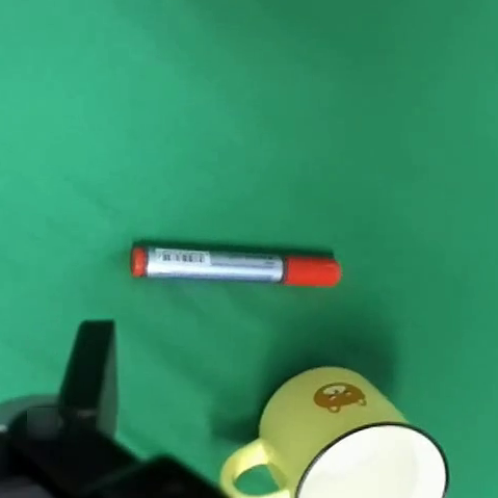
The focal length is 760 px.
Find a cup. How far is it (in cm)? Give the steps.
Position in the image: (323, 418)
Endpoints: (244, 445), (431, 438)
Span in pixels = √((431 - 244)² + (445 - 438)²) = 187 px
Actual span ≈ 11.4 cm
Distance from the camera = focal length · actual span / span in pixels = 760 · 11.4 / 187 = 46.3 cm
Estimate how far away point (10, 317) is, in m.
0.442
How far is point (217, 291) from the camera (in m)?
0.466
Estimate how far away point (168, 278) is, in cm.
45.5
